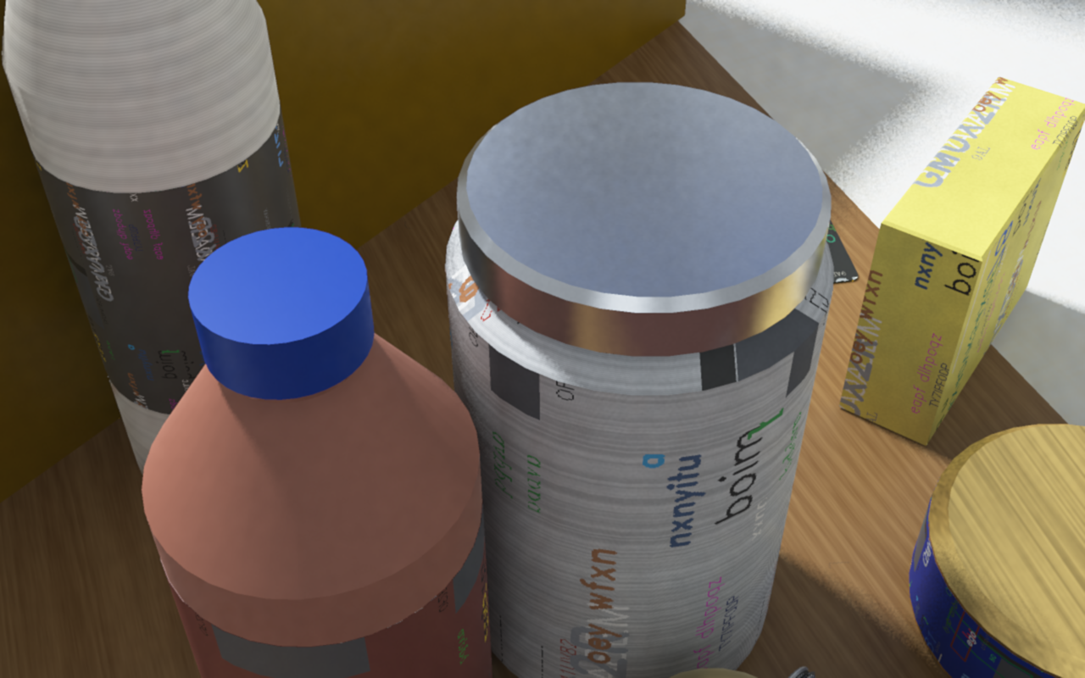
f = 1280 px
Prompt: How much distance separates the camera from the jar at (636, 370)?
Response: It's 240 millimetres away.

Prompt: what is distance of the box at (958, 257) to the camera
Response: Approximately 342 millimetres.

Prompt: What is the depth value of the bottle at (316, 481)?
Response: Its depth is about 223 millimetres.

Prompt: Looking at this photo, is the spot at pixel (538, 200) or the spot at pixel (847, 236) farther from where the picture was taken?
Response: Farther: the spot at pixel (847, 236)

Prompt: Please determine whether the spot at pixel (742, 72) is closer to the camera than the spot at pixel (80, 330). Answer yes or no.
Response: No.

